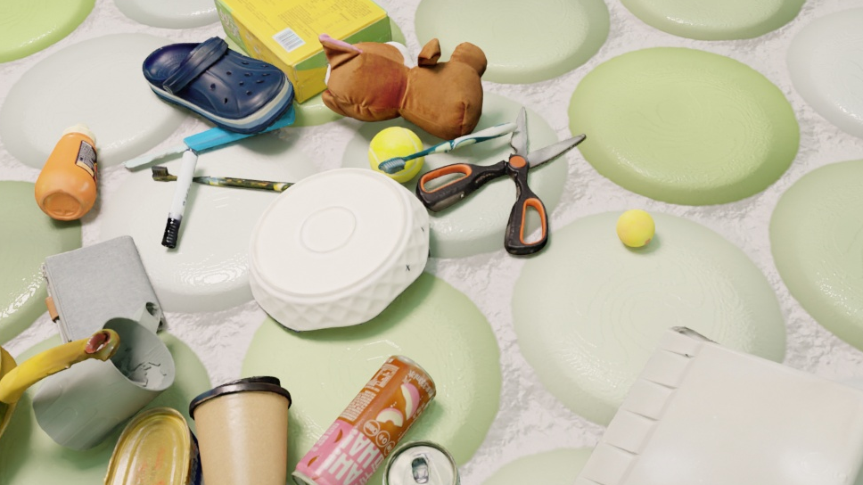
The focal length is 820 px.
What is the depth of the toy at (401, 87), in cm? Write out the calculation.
Edges: (325, 79), (483, 94)
Real size ~ 18.8 cm
Size in the image = sqrt((483 - 325)**2 + (94 - 79)**2) = 159 px
Distance from the camera = focal length * real size / size in the image = 820 * 18.8 / 159 = 97.0 cm
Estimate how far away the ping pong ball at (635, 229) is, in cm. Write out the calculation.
Edges: (635, 209), (635, 249)
Real size ~ 4.3 cm
Size in the image = 249 - 209 = 40 px
Distance from the camera = focal length * real size / size in the image = 820 * 4.3 / 40 = 88.2 cm
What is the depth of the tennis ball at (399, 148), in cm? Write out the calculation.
Edges: (367, 148), (424, 148)
Real size ~ 6.5 cm
Size in the image = 424 - 367 = 57 px
Distance from the camera = focal length * real size / size in the image = 820 * 6.5 / 57 = 93.5 cm
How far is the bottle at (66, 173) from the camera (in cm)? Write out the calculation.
Edges: (93, 135), (51, 218)
Real size ~ 11.2 cm
Size in the image = sqrt((93 - 51)**2 + (218 - 135)**2) = 93 px
Distance from the camera = focal length * real size / size in the image = 820 * 11.2 / 93 = 98.8 cm
